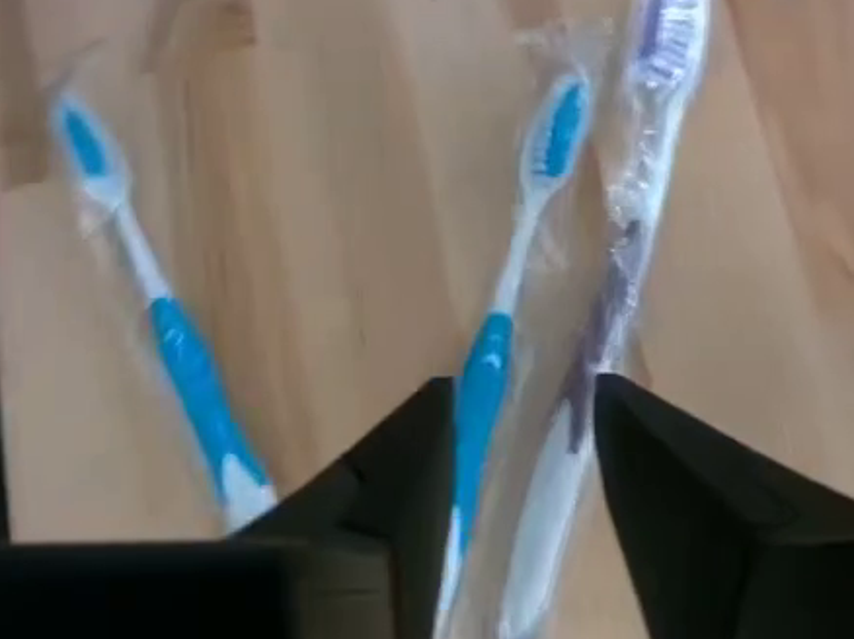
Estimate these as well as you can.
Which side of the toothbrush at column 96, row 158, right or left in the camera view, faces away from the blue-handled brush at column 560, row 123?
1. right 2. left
2

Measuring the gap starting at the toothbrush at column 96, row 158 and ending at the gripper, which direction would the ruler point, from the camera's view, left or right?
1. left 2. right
2

